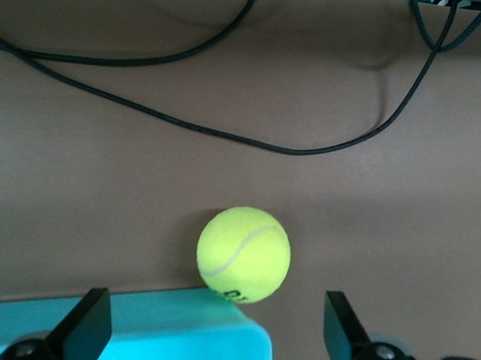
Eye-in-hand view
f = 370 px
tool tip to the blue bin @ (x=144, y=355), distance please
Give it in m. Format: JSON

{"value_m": 0.149}

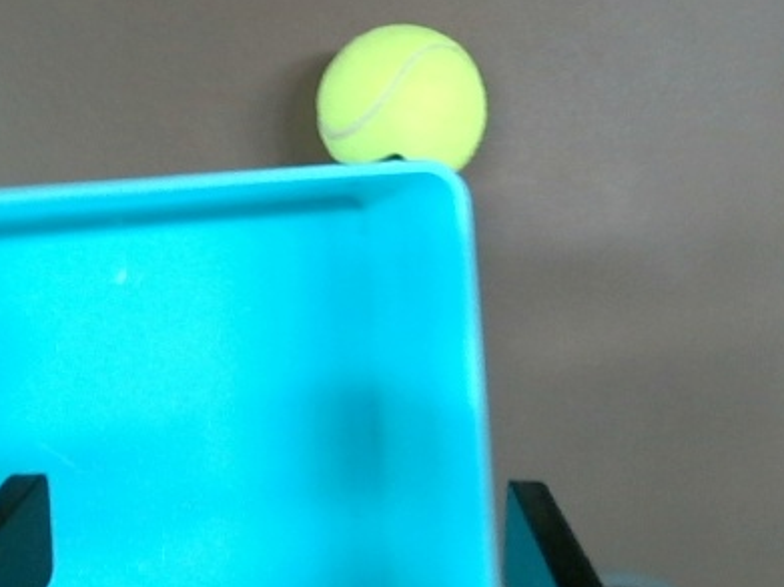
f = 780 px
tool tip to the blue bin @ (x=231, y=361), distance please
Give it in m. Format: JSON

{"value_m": 0.171}

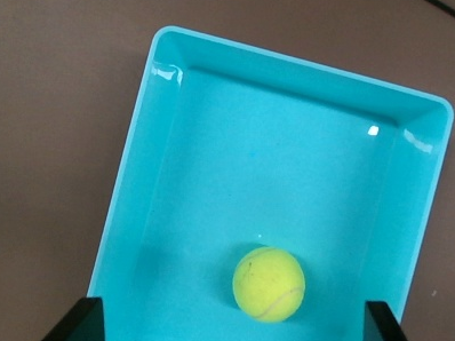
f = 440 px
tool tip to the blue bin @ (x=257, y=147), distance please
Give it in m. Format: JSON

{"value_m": 0.282}

